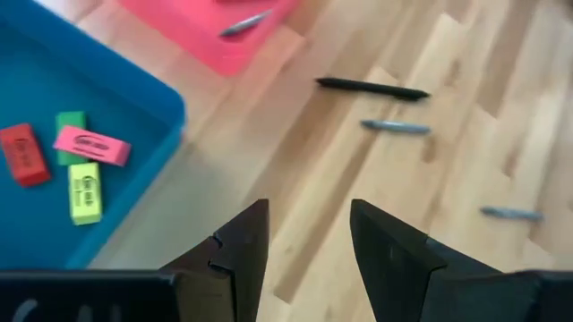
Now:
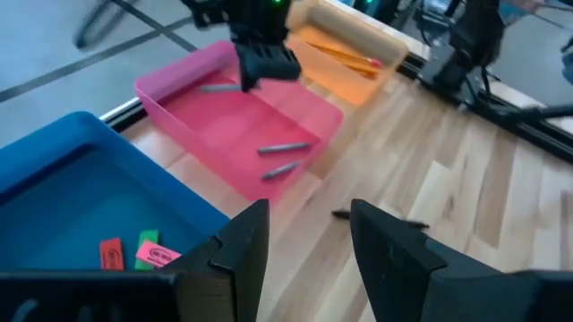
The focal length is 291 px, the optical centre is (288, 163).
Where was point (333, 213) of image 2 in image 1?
[317, 81]
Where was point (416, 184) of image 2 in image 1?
[419, 43]
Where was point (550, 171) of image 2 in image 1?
[571, 25]
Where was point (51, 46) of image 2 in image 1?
out of view
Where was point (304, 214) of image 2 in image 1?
[281, 82]
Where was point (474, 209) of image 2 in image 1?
[481, 74]
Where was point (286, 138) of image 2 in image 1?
out of view
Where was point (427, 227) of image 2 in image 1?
[427, 97]
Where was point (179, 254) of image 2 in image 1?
[118, 140]
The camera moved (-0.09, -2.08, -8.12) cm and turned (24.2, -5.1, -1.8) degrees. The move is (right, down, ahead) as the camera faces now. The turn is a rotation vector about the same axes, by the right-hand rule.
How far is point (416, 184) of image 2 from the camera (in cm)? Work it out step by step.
Match in image 1: (419, 43)
Lens distortion: small
With the camera's turn undone = (419, 43) rotated by (-24.2, 5.1, 1.8) degrees = (442, 174)
Disparity in x = 442 - 416 = 26 px
Pixels from centre = 442 - 288 = 154 px
Depth = (focal length * move right - pixels from centre * move ahead) / disparity = (291 * (-0.09) - 154 * (-8.12)) / 26 = (-26.19 - (-1250.48)) / 26 = 1224.29 / 26 = 47.1 cm
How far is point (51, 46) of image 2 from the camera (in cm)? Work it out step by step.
Match in image 1: out of view, so can't triangulate
Depth by eye ≈ 186.4 cm
